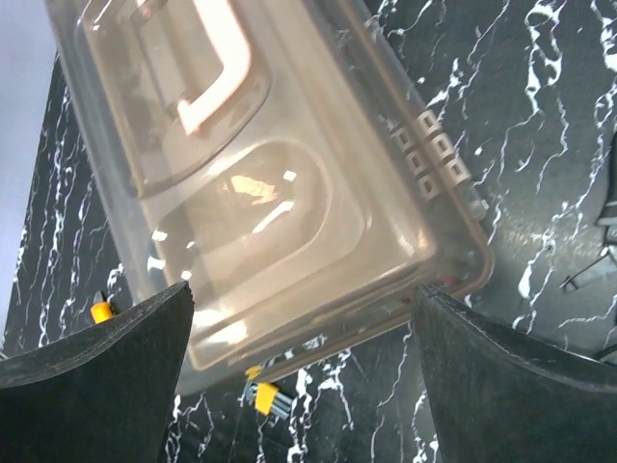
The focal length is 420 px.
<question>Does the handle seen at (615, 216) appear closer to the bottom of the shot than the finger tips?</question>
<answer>no</answer>
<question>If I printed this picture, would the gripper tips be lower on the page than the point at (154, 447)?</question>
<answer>no</answer>
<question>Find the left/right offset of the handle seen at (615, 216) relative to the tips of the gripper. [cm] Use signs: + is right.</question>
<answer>24.8</answer>
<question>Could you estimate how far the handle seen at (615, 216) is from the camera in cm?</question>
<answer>31.8</answer>
